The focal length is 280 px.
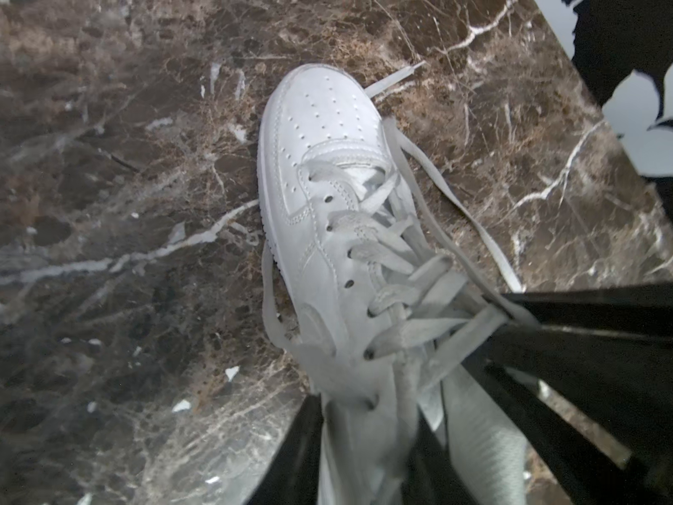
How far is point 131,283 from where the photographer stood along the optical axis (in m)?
0.167

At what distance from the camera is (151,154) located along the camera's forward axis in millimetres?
181

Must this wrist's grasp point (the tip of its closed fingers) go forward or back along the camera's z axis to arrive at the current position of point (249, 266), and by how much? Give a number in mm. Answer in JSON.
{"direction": "forward", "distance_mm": 89}

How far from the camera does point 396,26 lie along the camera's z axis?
0.835ft

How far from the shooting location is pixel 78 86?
6.99 inches

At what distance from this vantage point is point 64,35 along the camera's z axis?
181 millimetres

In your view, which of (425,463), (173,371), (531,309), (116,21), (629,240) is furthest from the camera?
(629,240)

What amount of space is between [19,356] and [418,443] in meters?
0.192

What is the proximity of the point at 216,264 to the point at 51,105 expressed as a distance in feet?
0.413

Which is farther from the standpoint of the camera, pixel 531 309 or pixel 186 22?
pixel 186 22

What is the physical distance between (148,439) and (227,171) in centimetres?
14.8

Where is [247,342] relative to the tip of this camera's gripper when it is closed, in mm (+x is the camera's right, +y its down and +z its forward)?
(-59, 3, 81)

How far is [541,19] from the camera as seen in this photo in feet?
1.045

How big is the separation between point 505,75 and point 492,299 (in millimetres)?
287

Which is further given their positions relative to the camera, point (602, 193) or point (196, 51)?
point (602, 193)

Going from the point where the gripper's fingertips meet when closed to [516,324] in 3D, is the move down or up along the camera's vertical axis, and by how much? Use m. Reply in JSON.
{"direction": "up", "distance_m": 0.025}

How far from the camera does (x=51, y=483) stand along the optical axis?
145 mm

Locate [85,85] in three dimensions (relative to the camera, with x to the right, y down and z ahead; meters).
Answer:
(-0.152, -0.095, 0.179)

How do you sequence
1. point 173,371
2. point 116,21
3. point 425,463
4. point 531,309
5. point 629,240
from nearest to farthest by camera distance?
point 425,463
point 531,309
point 173,371
point 116,21
point 629,240

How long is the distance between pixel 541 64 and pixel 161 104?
14.99 inches

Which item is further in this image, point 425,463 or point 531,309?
point 531,309

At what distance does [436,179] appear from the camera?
23.3cm

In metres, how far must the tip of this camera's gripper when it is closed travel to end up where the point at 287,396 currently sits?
0.095

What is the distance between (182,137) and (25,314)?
120mm

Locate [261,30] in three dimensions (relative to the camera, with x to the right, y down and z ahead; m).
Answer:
(-0.057, -0.160, 0.217)

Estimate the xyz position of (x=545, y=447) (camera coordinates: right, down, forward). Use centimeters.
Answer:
(6.5, 5.6, 8.5)

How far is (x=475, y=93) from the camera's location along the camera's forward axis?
0.876 ft
